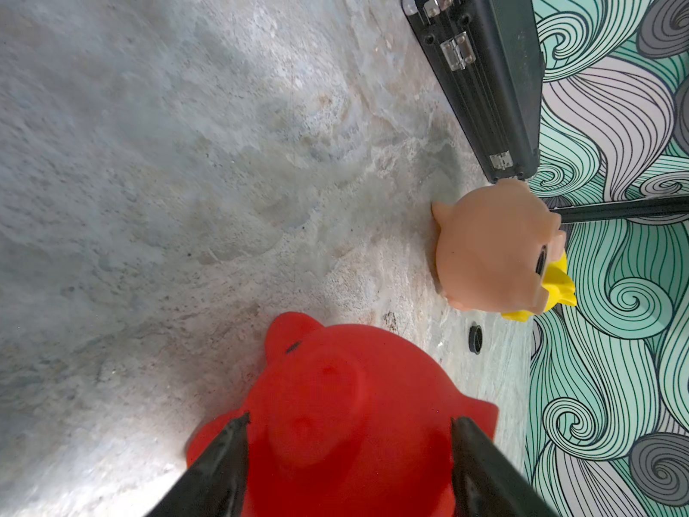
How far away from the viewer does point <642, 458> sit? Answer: It's about 593mm away.
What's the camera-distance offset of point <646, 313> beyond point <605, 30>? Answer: About 230mm.
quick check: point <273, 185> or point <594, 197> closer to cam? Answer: Looks like point <273, 185>.
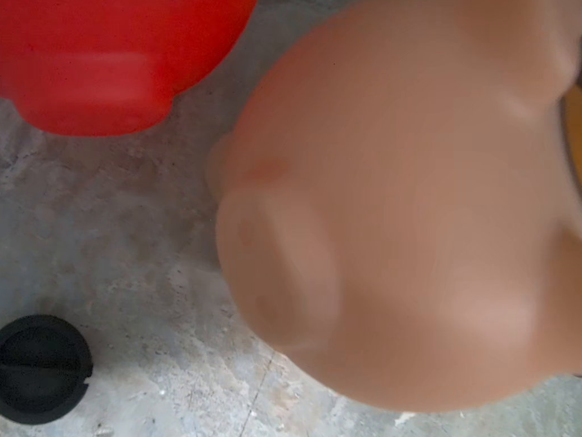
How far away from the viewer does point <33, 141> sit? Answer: It's about 128mm away.
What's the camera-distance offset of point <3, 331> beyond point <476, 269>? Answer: About 32mm.
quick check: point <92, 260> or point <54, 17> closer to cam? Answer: Looks like point <54, 17>.
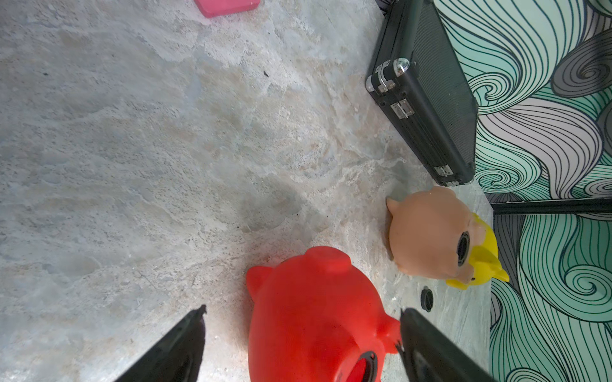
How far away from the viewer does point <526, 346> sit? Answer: It's about 604mm away.
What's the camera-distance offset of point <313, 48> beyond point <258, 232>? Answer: About 66mm.
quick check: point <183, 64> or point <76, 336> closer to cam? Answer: Looks like point <76, 336>.
